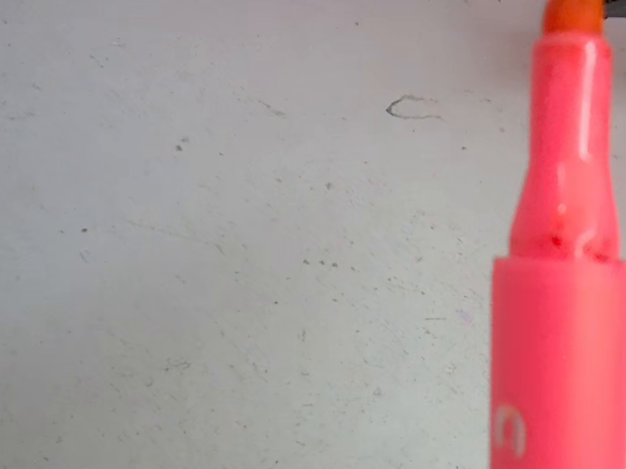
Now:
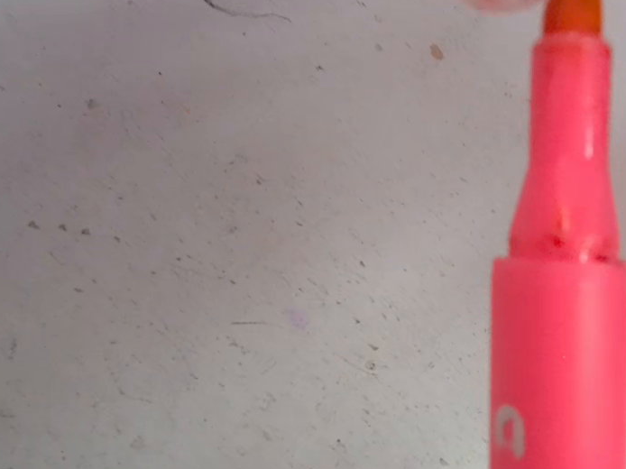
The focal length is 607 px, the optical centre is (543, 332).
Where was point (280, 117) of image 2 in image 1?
[441, 184]
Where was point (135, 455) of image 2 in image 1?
[377, 400]
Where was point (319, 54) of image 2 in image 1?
[463, 138]
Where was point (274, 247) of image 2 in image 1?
[446, 269]
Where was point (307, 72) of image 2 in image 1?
[455, 151]
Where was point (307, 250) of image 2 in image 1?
[467, 270]
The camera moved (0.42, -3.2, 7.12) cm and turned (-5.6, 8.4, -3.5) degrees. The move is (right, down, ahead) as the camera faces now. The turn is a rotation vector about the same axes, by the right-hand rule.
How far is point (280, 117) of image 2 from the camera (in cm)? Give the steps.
Same point in image 1: (441, 184)
Lens distortion: small, but non-square pixels can throw off triangulation
Depth ≈ 21.3 cm
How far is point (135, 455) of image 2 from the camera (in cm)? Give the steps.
Same point in image 1: (377, 400)
Lens distortion: small, but non-square pixels can throw off triangulation
Depth ≈ 15.1 cm
